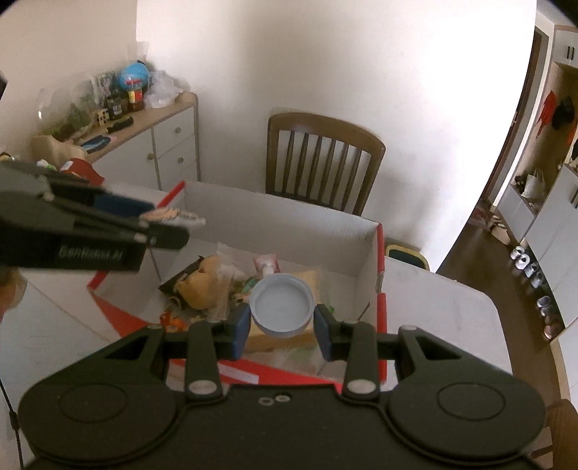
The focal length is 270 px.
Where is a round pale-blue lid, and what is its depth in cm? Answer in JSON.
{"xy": [283, 304], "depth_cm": 14.6}
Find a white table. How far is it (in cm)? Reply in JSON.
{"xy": [444, 307], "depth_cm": 36.5}
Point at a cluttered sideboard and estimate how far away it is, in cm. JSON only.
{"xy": [145, 141], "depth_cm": 75.2}
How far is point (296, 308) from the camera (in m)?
0.144
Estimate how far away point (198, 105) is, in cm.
99.6
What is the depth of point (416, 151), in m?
0.906
